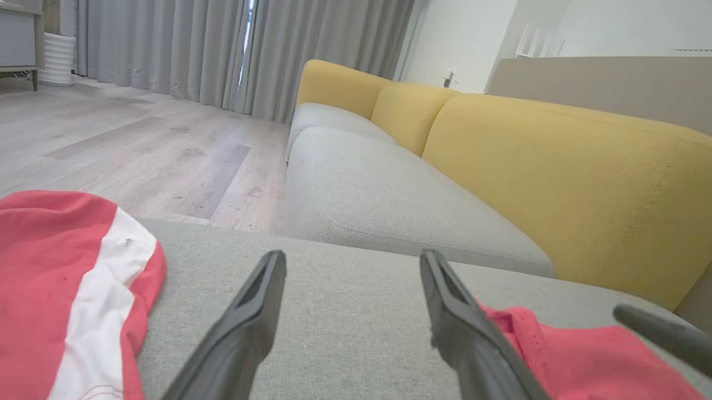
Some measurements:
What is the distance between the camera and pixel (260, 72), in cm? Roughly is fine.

Looks like 341 cm.

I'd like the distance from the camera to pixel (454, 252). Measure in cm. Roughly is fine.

64 cm from the camera.

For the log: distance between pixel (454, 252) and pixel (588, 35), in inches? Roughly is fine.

My estimate is 62 in.

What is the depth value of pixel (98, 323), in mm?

The camera is 196 mm from pixel (98, 323).

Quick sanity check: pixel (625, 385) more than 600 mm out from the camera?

no

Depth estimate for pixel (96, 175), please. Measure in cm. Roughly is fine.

It's roughly 127 cm from the lens.

